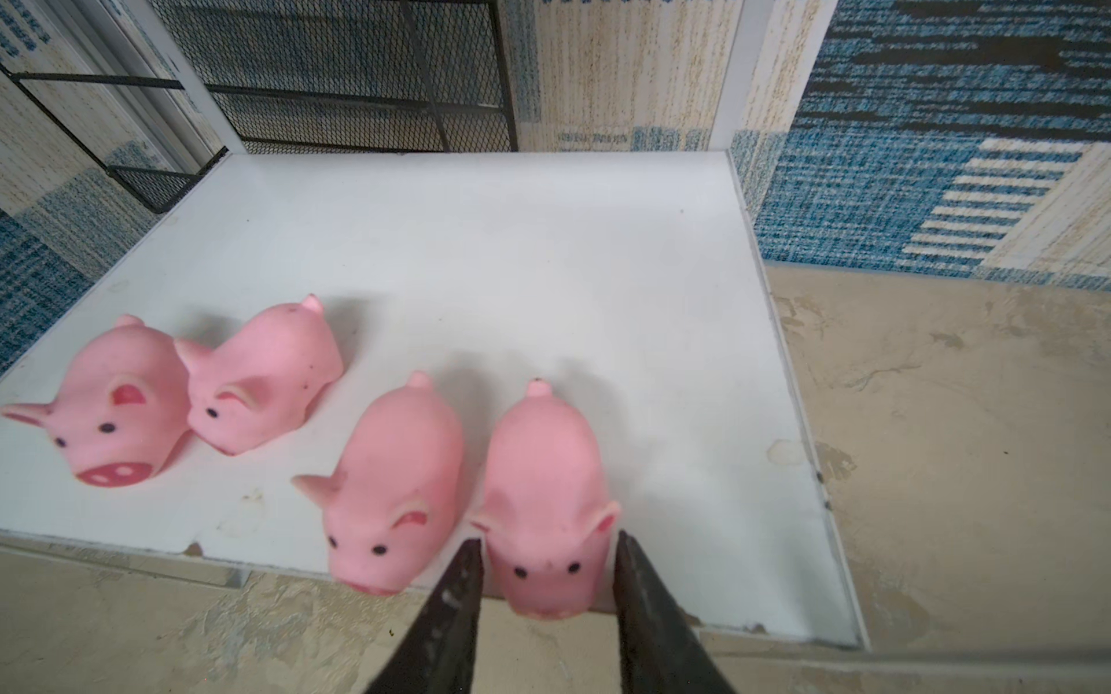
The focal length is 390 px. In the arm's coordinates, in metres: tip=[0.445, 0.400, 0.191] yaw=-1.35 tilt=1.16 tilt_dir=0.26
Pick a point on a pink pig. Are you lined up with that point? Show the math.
Pink pig: pixel (387, 495)
Going straight down, the gripper lands at: (545, 565)
Offset right in the picture: about -0.035 m
Offset up in the picture: about 0.010 m
Picture right, in the arm's axes = (cos(yaw), sin(yaw)) = (cos(-1.35), sin(-1.35)) = (0.219, -0.976)
Picture up, in the arm's axes = (-sin(yaw), cos(yaw)) = (0.976, 0.219)
Move = offset right * picture right + offset up * picture up = -0.035 * (0.219, -0.976) + 0.010 * (0.976, 0.219) = (0.002, 0.036) m
Goal = tip + move = (0.445, 0.400) + (0.002, 0.036) = (0.447, 0.436) m
Distance to move = sqrt(0.002^2 + 0.036^2) = 0.036 m
Lined up (within 0.02 m)? 0.036 >= 0.02, so no
